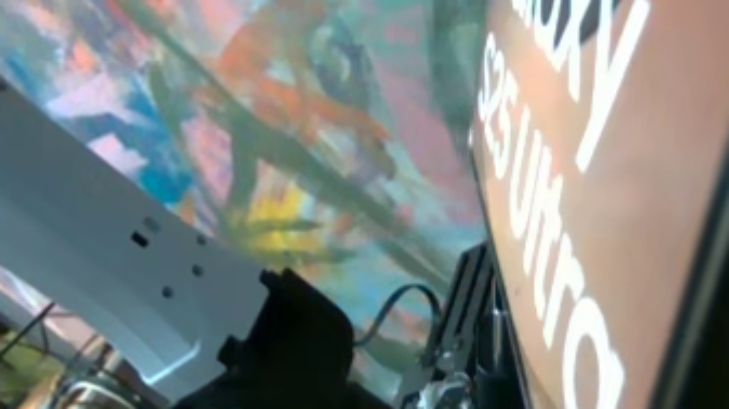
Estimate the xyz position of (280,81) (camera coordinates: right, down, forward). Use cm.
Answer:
(-12.2, -18.7, 108.7)

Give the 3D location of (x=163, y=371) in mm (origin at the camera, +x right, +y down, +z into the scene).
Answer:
(-90, 76, 346)

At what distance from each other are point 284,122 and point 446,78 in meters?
0.307

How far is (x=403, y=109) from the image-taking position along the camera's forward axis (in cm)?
102.5

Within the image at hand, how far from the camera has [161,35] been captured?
44.16 inches

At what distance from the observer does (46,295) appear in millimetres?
333

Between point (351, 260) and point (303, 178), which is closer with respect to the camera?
point (303, 178)

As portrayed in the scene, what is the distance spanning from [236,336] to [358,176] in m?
0.816

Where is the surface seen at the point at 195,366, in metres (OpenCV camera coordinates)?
(-0.076, 0.075, 0.346)

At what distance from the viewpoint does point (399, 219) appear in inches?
47.00

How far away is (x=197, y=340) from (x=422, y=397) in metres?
0.182

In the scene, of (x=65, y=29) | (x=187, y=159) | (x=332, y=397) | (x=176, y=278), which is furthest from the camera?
(x=187, y=159)

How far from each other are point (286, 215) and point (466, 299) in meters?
0.820

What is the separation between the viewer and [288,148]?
1.184 metres

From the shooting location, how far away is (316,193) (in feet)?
4.051

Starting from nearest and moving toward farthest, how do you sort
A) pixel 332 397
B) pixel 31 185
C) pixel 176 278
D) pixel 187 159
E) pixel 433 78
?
1. pixel 31 185
2. pixel 176 278
3. pixel 332 397
4. pixel 433 78
5. pixel 187 159

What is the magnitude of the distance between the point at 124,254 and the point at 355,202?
2.877ft

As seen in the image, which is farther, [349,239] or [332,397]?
[349,239]

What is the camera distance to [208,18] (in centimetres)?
105.8

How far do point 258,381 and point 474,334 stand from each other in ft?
0.569

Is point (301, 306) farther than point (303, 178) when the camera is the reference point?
No

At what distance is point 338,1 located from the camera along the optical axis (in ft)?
3.087

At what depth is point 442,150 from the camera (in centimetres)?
105.0
